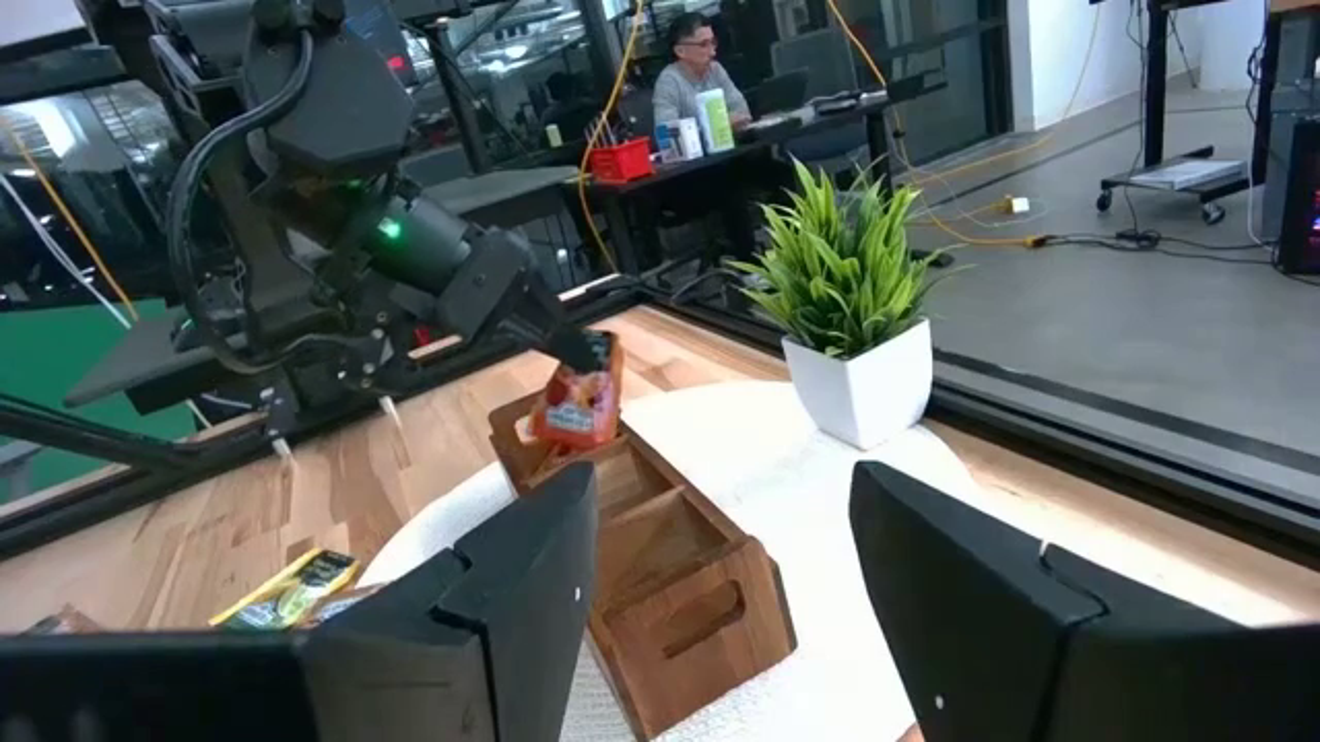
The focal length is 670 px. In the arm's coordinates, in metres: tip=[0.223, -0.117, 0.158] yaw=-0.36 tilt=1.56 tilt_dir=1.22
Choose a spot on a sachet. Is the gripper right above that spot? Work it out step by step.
Sachet: pixel (582, 405)
Where the gripper would land: below the picture
Offset right in the picture ~ -0.094 m
Offset up in the picture ~ 0.283 m
Picture right, in the arm's axes = (cos(yaw), sin(yaw)) = (cos(-0.36), sin(-0.36)) = (0.936, -0.352)
Picture up, in the arm's axes = (-sin(yaw), cos(yaw)) = (0.352, 0.936)
Move = offset right * picture right + offset up * picture up = -0.094 * (0.936, -0.352) + 0.283 * (0.352, 0.936) = (0.012, 0.298) m
Target = tip + move = (0.223, -0.117) + (0.012, 0.298) = (0.235, 0.181) m
Length of the move = sqrt(0.012**2 + 0.298**2) = 0.298 m
Lined up (within 0.02 m)? 0.298 >= 0.02, so no
